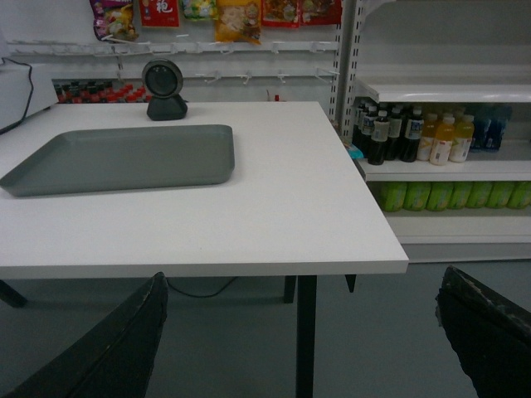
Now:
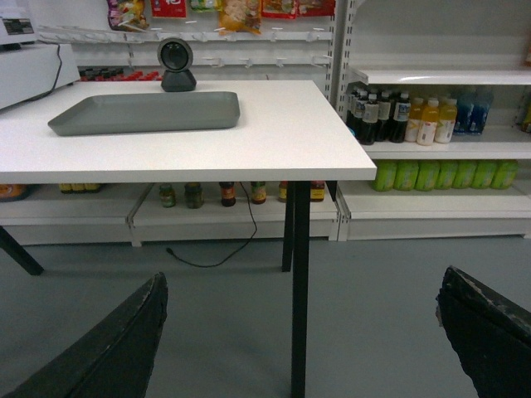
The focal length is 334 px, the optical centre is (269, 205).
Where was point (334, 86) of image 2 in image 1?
[340, 98]
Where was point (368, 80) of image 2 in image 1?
[379, 98]
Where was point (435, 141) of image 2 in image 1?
[449, 160]
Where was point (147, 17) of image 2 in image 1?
[136, 27]
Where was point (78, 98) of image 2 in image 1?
[50, 132]
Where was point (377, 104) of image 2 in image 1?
[388, 122]
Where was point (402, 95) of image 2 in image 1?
[415, 112]
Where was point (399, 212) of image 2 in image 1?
[410, 237]
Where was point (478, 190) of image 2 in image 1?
[493, 209]
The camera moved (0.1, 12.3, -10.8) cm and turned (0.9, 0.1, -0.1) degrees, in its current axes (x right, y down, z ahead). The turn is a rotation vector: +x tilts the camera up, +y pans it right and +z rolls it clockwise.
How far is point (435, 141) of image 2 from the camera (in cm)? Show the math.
In image 1: (449, 160)
Lens distortion: small
With the camera's turn undone = (449, 160) rotated by (-0.9, -0.1, 0.1) degrees = (448, 166)
Disparity in y = 166 − 141 = 25 px
Pixels from centre = 166 − 205 = -39 px
Depth = (focal length × move down − pixels from centre × move ahead) ÷ disparity = (334 × 12.3 − (-39) × (-10.8)) ÷ 25 = (4108.2 − 421.2) ÷ 25 = 3687 ÷ 25 = 147.5 cm
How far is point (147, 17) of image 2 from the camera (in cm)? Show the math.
In image 1: (136, 27)
Lens distortion: small
With the camera's turn undone = (136, 27) rotated by (-0.9, -0.1, 0.1) degrees = (137, 33)
Disparity in y = 33 − 17 = 16 px
Pixels from centre = 33 − 205 = -172 px
Depth = (focal length × move down − pixels from centre × move ahead) ÷ disparity = (334 × 12.3 − (-172) × (-10.8)) ÷ 16 = (4108.2 − 1857.6) ÷ 16 = 2250.6 ÷ 16 = 140.7 cm
